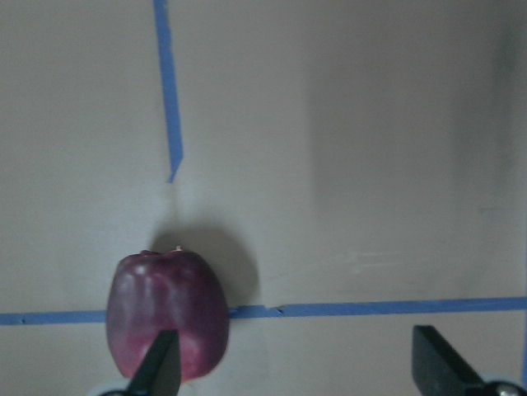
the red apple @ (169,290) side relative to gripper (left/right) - left
